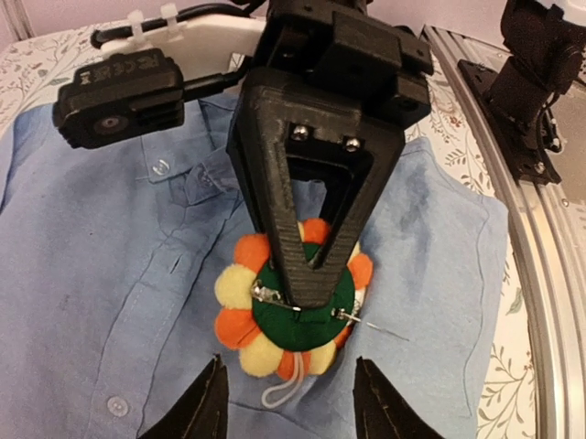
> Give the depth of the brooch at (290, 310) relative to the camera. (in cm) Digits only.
11.0
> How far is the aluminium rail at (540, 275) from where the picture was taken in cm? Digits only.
19.3
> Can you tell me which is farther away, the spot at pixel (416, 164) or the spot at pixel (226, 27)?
spot at pixel (416, 164)
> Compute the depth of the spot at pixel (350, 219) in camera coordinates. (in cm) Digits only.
11.5
